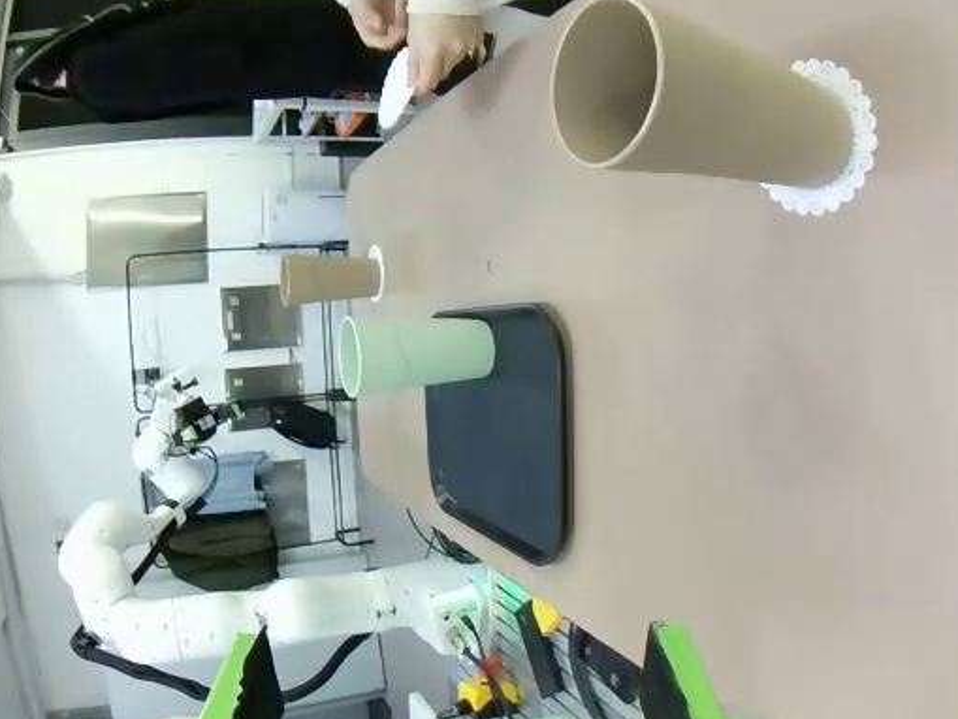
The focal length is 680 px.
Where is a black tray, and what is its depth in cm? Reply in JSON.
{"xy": [499, 435], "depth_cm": 76.2}
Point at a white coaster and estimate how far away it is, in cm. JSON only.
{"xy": [808, 200], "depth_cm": 34.8}
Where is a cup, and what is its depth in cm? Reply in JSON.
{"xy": [623, 59], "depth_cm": 30.3}
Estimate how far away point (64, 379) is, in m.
3.984
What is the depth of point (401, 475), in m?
1.101
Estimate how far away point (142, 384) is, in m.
4.135
